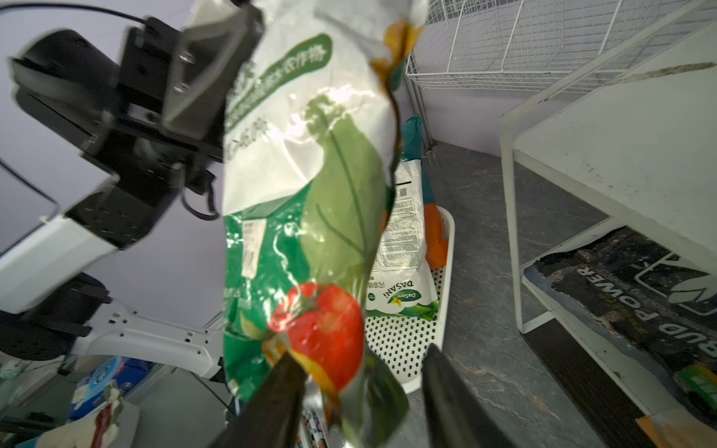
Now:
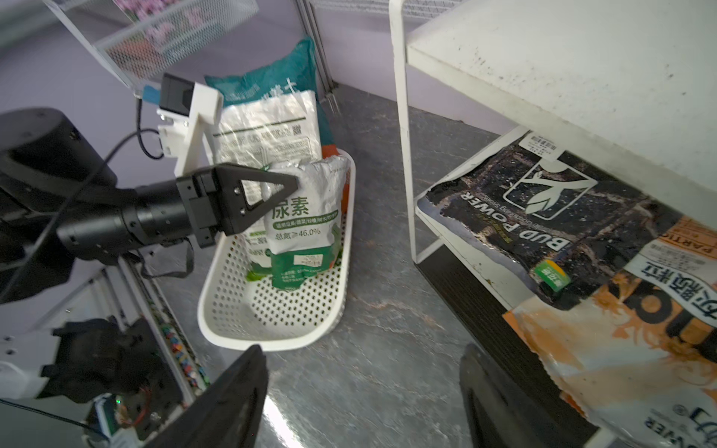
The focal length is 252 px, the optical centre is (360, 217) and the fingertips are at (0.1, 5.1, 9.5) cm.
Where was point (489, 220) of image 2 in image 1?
[615, 303]
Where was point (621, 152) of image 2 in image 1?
out of view
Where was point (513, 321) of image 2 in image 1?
[651, 431]
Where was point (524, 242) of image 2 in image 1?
[666, 337]
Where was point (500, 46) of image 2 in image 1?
[611, 153]
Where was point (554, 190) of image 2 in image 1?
[711, 279]
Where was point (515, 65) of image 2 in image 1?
[627, 175]
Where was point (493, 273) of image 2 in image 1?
[623, 366]
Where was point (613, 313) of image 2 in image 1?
out of view
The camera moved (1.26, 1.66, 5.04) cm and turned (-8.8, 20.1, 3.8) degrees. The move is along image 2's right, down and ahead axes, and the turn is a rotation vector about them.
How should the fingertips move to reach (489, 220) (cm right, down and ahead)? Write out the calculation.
Same point in image 1: (615, 303)
Lens distortion: small, but non-square pixels can throw off triangulation
Depth by eye: about 23.9 cm
Right of the camera = (x - centre x) * depth / focal length = (489 - 360) * 23.9 / 252 = 12.2 cm
Down from the camera = (y - centre y) * depth / focal length = (220 - 217) * 23.9 / 252 = 0.3 cm
Offset = (right, down, depth) - fingertips = (12.2, 0.3, 23.9) - (0.1, 5.1, 9.5) = (12.1, -4.8, 14.4) cm
Would the fingertips close on that exact spot? no
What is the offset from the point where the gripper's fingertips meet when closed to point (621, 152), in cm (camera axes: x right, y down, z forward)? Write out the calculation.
Same point in image 1: out of view, so can't triangulate
Depth by eye: about 9.1 cm
Right of the camera = (x - centre x) * depth / focal length = (621 - 360) * 9.1 / 252 = 9.4 cm
Down from the camera = (y - centre y) * depth / focal length = (152 - 217) * 9.1 / 252 = -2.3 cm
Offset = (right, down, depth) - fingertips = (9.4, -2.3, 9.1) - (0.1, 5.1, 9.5) = (9.3, -7.4, -0.4) cm
Would the fingertips close on that exact spot? no
